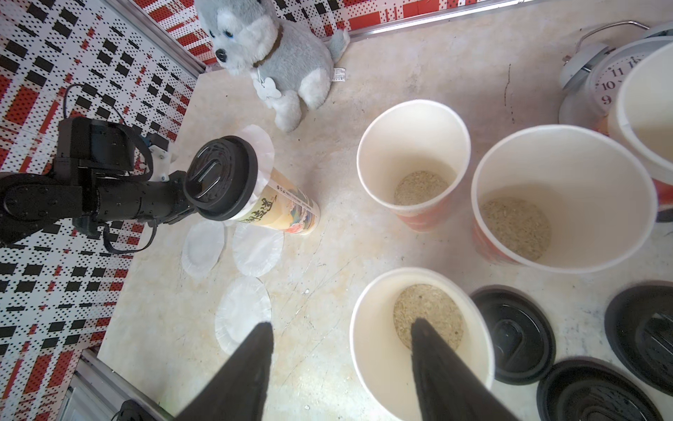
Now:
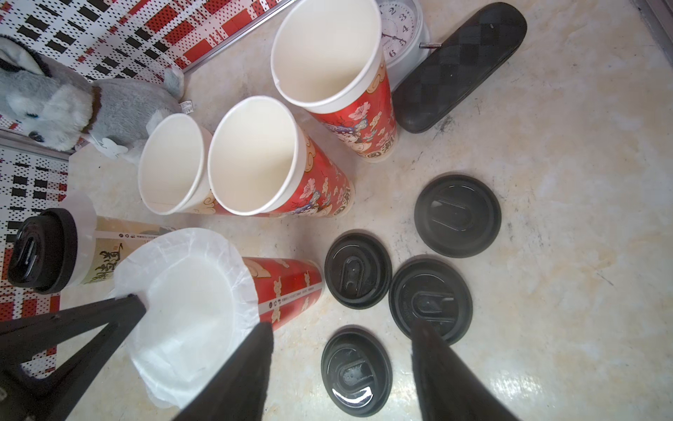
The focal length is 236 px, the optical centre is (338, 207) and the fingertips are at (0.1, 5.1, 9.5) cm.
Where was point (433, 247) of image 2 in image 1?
[629, 362]
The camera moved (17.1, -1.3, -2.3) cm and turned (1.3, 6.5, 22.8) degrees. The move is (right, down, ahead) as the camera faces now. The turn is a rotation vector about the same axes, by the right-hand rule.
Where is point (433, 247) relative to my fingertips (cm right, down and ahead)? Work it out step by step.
Same point in image 1: (629, 362)
Lens distortion: small
Corrected for the turn = (629, 362) rotated by (-1.3, -6.5, -22.8) degrees = (604, 243)
Shift in x = 604 - 433 = 171 px
Pixels from centre = 604 - 338 = 266 px
Depth = (focal length * move right - pixels from centre * move ahead) / shift = (236 * 17.1 - 266 * (-2.3)) / 171 = (4035.6 - (-611.8)) / 171 = 4647.4 / 171 = 27.2 cm
Right of the camera ≈ 10.9 cm
Down from the camera ≈ 4.4 cm
Offset = (right, down, depth) - fingertips = (10.9, 4.4, 27.2) - (0.1, 5.1, 9.5) = (10.8, -0.7, 17.7) cm
Between the fingers? no
